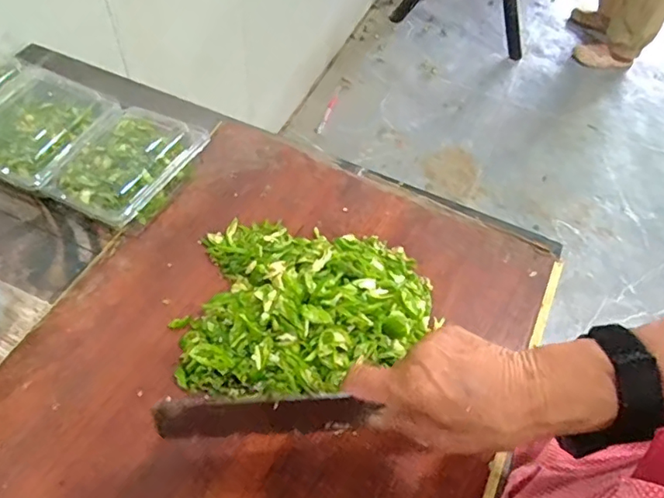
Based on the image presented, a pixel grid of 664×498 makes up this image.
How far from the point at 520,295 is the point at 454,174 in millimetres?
1323

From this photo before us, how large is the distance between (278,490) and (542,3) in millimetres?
2670

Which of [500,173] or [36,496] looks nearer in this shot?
[36,496]

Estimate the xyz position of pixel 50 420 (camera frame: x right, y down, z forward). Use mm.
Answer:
(-223, 136, 424)

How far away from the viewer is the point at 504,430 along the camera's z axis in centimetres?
31.1

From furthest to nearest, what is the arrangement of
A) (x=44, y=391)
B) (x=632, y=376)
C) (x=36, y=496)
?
(x=44, y=391) → (x=36, y=496) → (x=632, y=376)

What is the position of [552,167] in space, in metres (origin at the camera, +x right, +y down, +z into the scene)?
(0.769, -0.283, 1.867)

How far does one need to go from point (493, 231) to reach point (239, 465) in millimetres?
340

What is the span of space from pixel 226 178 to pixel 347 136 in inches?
50.67

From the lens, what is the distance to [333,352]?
0.45 meters

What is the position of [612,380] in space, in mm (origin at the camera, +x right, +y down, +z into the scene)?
(158, 74, 302)

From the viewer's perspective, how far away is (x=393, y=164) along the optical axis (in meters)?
1.82

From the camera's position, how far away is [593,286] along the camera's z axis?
1.52m

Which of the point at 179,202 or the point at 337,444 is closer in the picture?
the point at 337,444

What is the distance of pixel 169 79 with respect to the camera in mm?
1236

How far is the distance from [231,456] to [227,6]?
1.14 meters

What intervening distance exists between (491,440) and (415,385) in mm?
55

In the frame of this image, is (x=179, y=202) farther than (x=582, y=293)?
No

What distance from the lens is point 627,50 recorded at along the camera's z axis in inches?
87.24

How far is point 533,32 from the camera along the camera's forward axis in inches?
90.13

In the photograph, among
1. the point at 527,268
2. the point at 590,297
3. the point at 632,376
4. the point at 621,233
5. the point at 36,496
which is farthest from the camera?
the point at 621,233

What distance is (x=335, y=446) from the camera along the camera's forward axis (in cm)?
42.4

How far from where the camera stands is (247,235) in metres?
0.52
